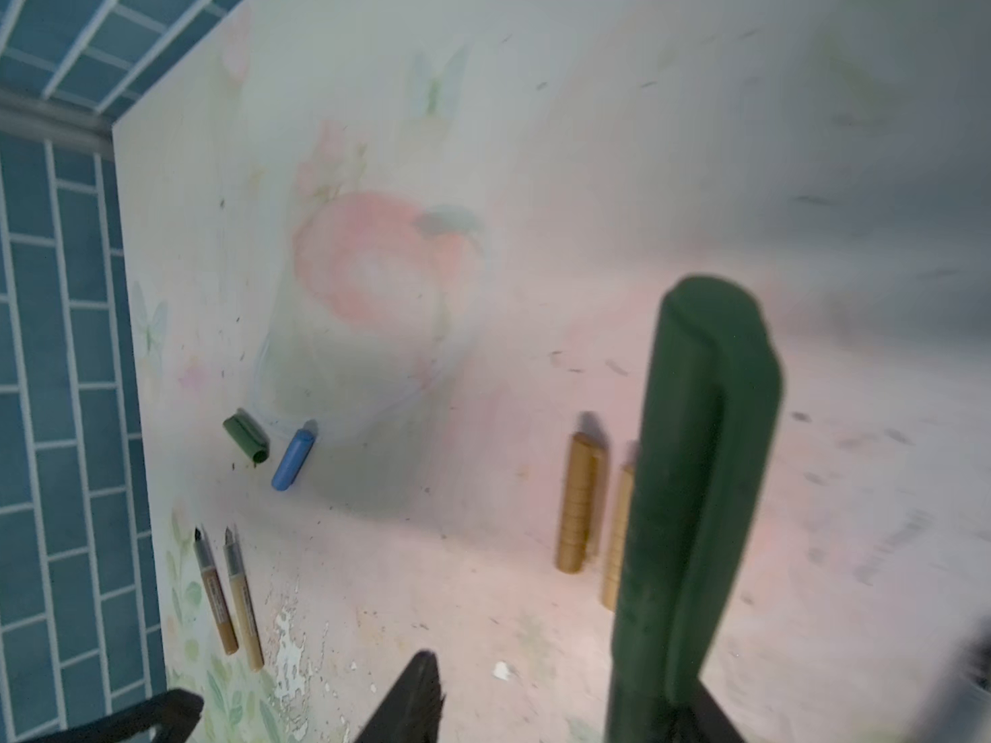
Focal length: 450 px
Prompt: To close the horizontal gap between the blue cap @ (x=293, y=459) and the gripper by moving only the gripper, should it be shifted left or right?
Response: Left.

Prompt: Which direction, right or left, do you sweep the blue cap @ (x=293, y=459) to get it closer to the gripper, as the camera sees it?
Response: Right.

